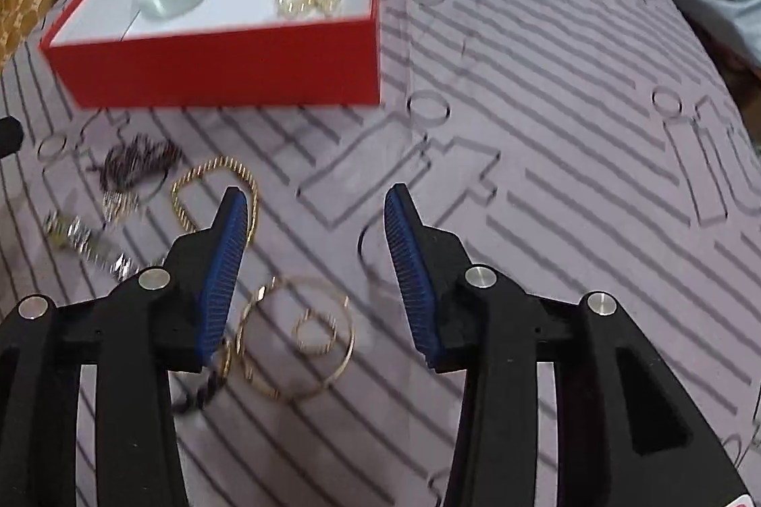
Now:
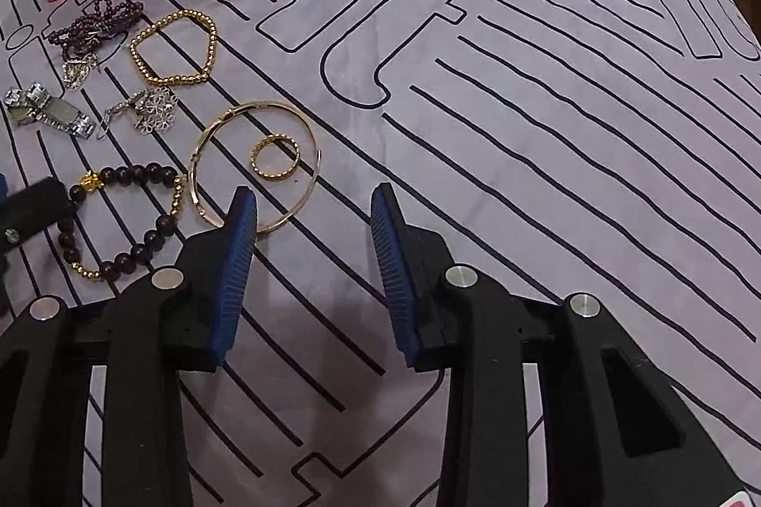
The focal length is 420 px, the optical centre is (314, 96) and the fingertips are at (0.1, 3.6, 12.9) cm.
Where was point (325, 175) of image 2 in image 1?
[359, 354]
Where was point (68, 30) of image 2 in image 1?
[104, 158]
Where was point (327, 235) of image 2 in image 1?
[358, 403]
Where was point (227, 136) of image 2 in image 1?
[271, 307]
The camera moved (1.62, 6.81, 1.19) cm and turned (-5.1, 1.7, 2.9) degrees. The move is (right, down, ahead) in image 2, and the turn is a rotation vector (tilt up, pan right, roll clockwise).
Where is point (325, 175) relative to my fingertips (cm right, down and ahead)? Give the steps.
In image 1: (359, 354)
Lens distortion: too large to triangulate
Depth by eye ≈ 16.0 cm
Right of the camera = (x − centre x) × depth ÷ focal length = (325 − 314) × 16.0 ÷ 420 = 0.4 cm
Down from the camera = (y − centre y) × depth ÷ focal length = (175 − 96) × 16.0 ÷ 420 = 3.0 cm
From the fingertips = (right, down, depth) − fingertips = (0.4, 3.0, 16.0) − (0.1, 3.6, 12.9) = (0.3, -0.6, 3.1) cm
Would closing now pinch that exact spot? no
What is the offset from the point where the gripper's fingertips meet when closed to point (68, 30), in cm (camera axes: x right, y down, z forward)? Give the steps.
In image 1: (104, 158)
Lens distortion: too large to triangulate
Depth by eye ≈ 21.7 cm
Right of the camera ≈ -14.7 cm
Down from the camera ≈ -3.9 cm
From the fingertips = (right, down, depth) − fingertips = (-14.7, -3.9, 21.7) − (0.1, 3.6, 12.9) = (-14.8, -7.5, 8.8) cm
Would closing now pinch that exact spot? no
